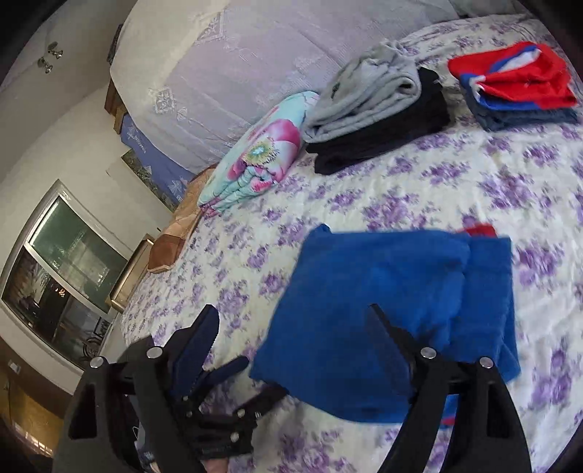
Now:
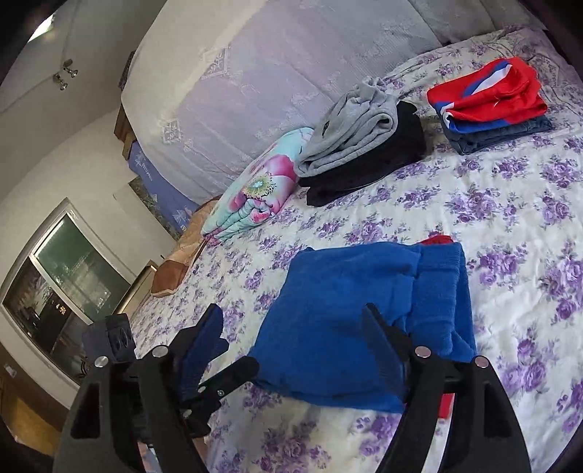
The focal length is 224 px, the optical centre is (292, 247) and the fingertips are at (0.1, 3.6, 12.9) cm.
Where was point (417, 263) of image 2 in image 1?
[466, 258]
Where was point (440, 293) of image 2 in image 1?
[493, 297]
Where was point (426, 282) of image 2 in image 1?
[478, 283]
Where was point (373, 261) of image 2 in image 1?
[415, 253]
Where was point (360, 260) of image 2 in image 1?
[398, 250]
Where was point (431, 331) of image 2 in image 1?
[481, 341]
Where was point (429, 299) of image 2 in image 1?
[480, 303]
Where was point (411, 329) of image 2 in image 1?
[457, 336]
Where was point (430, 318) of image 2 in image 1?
[480, 326]
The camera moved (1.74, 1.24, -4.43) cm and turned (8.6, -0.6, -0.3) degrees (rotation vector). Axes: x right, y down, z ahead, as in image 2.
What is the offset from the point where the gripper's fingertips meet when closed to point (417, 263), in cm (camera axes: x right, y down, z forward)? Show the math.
Match in image 1: (466, 258)
Lens distortion: too large to triangulate
Depth ≈ 14.5 cm
Right of the camera ≈ 9.1 cm
Down from the camera ≈ 1.1 cm
From the fingertips = (right, down, depth) - fingertips = (9.1, 1.1, 14.5) - (0.1, 3.6, 12.9) = (9.0, -2.5, 1.6) cm
Between the fingers? no
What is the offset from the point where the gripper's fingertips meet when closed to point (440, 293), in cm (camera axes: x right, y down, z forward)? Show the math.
Match in image 1: (493, 297)
Lens distortion: too large to triangulate
Depth ≈ 12.2 cm
Right of the camera ≈ 9.8 cm
Down from the camera ≈ 3.0 cm
From the fingertips = (right, down, depth) - fingertips = (9.8, 3.0, 12.2) - (0.1, 3.6, 12.9) = (9.7, -0.6, -0.7) cm
Between the fingers? no
